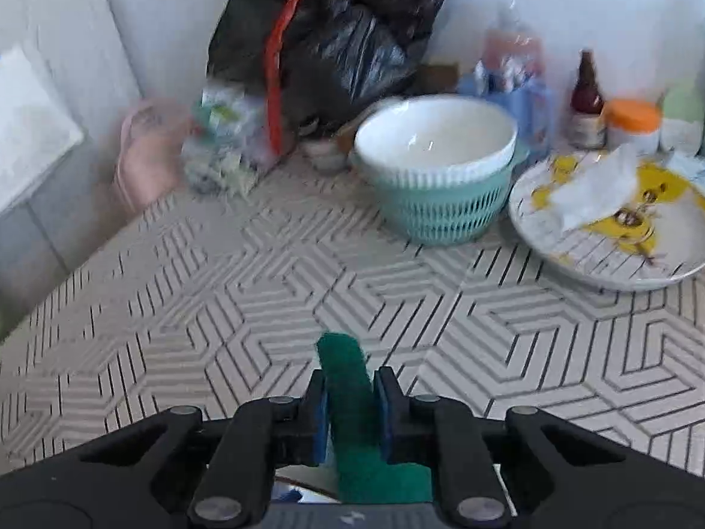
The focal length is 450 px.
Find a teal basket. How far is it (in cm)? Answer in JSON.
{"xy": [429, 216], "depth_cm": 36.7}
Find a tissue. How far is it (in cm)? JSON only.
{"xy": [603, 183], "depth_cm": 36.4}
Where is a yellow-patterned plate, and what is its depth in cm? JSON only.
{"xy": [666, 235], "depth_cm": 33.6}
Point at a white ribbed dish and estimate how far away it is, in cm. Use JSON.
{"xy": [423, 143], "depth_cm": 42.1}
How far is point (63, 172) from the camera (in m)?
0.813
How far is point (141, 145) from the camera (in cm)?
68.6
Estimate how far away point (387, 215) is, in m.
0.406
